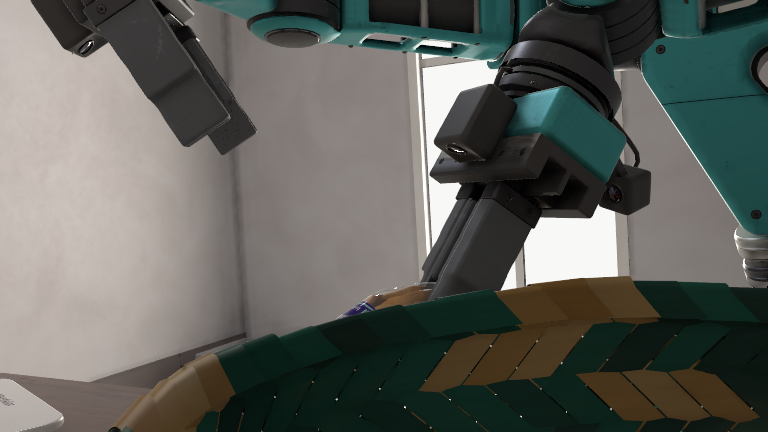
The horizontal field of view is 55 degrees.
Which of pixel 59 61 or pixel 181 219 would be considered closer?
pixel 59 61

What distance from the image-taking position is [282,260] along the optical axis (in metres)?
4.010

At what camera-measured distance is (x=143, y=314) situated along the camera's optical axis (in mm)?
3504

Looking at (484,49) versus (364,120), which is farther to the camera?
(364,120)

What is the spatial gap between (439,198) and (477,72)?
63.2 centimetres

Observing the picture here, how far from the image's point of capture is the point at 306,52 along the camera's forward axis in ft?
12.636

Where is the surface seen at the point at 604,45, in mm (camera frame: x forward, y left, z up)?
(389, -117, 90)

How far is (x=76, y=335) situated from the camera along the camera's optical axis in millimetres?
3167

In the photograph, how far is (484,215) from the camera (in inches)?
14.73

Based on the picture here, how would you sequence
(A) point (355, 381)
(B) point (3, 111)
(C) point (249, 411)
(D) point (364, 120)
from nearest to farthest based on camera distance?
(C) point (249, 411)
(A) point (355, 381)
(B) point (3, 111)
(D) point (364, 120)

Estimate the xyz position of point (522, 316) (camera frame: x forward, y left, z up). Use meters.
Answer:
(0.291, -0.055, -0.040)

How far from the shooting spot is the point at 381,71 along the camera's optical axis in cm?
365.1

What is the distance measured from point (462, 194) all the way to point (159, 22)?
182 millimetres

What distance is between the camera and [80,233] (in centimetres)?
320.2

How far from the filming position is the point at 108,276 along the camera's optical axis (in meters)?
3.328

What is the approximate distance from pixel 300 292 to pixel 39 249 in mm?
1381

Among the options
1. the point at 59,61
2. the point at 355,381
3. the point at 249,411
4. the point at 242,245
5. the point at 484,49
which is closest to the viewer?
the point at 249,411

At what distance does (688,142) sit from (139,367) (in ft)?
10.535

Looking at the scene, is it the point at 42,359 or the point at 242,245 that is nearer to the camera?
the point at 42,359

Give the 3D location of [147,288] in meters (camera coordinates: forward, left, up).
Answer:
(3.531, 1.139, -0.349)

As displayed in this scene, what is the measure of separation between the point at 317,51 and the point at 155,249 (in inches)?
51.20

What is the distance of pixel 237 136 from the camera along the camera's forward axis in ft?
1.588

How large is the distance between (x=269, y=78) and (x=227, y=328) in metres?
1.386
